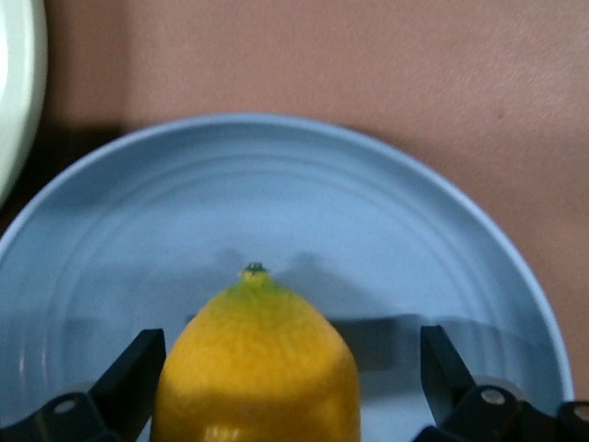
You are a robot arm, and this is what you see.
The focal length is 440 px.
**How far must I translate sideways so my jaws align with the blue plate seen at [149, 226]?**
0.050 metres to the left

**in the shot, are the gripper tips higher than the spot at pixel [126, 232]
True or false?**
False

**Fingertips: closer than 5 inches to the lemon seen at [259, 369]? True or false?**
True

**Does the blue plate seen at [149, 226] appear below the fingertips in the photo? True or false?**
False

